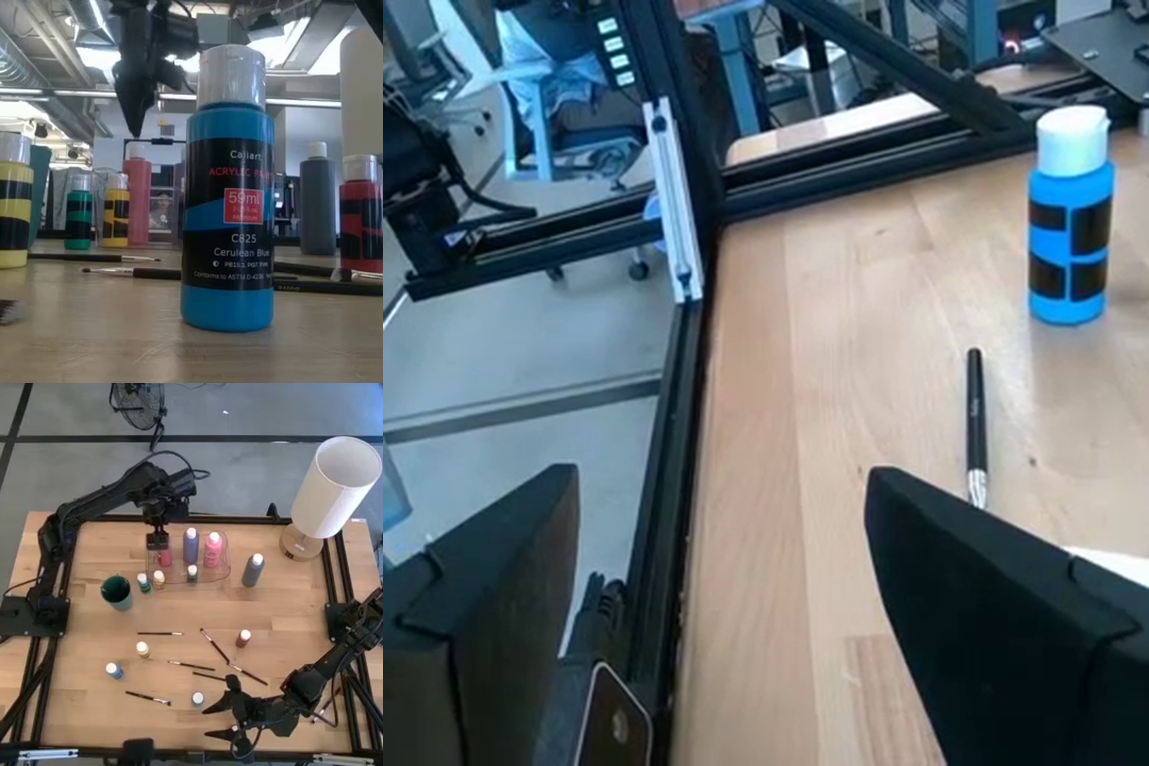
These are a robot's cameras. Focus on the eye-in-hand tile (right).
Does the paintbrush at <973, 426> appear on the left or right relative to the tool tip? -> right
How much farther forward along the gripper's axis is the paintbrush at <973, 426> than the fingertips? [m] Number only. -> 0.179
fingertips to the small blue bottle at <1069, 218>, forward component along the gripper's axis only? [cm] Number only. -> 21.8
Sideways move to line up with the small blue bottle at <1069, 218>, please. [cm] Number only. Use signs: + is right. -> +16.9
